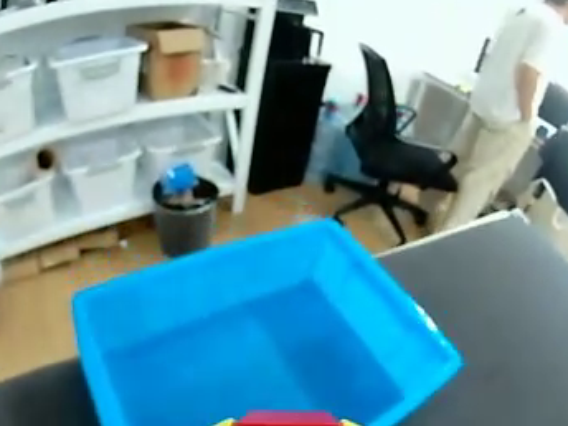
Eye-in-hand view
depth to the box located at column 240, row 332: 28 centimetres
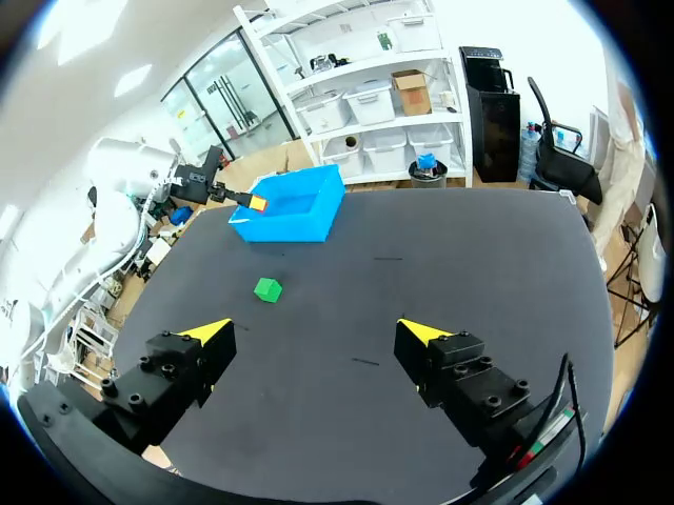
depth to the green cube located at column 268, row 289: 35 centimetres
